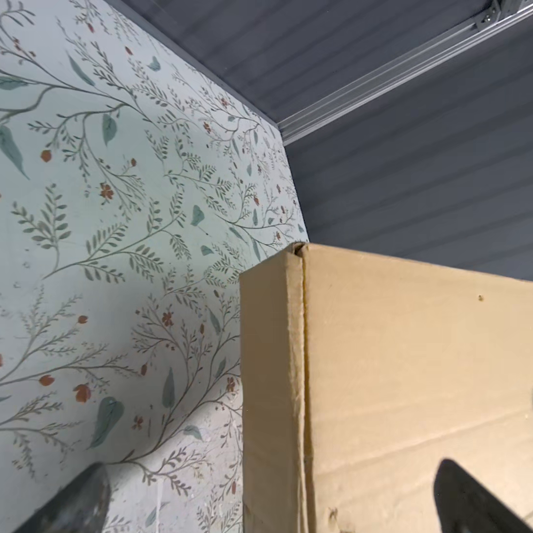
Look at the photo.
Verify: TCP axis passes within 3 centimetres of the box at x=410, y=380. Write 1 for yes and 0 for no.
0
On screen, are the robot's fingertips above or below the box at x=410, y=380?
Below.
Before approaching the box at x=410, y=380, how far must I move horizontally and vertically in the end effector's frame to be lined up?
Right by 73 millimetres and down by 25 millimetres.
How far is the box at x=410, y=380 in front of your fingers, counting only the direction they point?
Approx. 70 millimetres.
